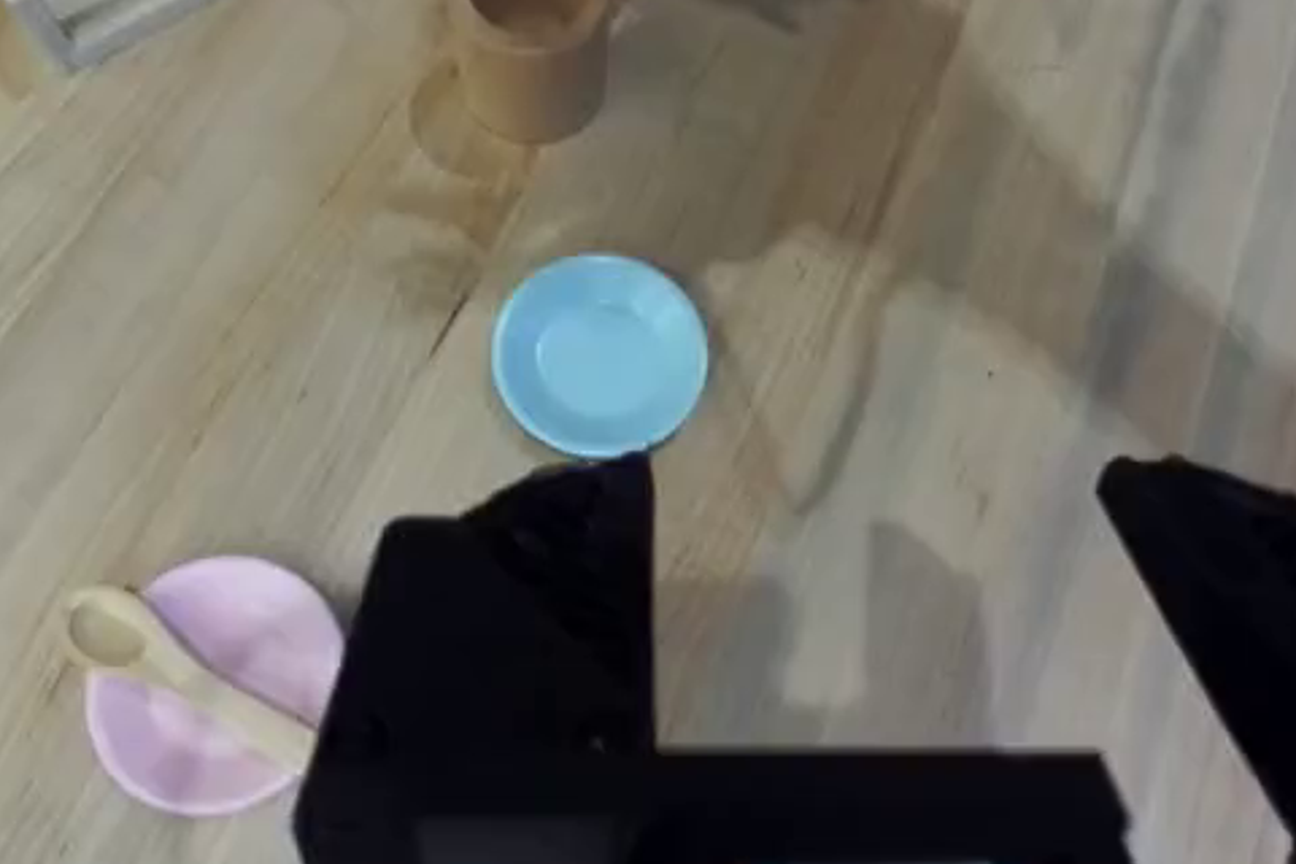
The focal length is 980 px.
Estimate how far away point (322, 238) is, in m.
0.374
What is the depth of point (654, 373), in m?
0.368
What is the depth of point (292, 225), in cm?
37.5
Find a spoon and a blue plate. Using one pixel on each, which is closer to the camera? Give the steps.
Spoon: at (120, 641), depth ≈ 30.8 cm
Blue plate: at (600, 330), depth ≈ 37.2 cm
Compare the depths: 30.8 < 37.2
Closer to the camera: spoon
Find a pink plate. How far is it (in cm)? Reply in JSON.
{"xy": [247, 614], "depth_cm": 32.2}
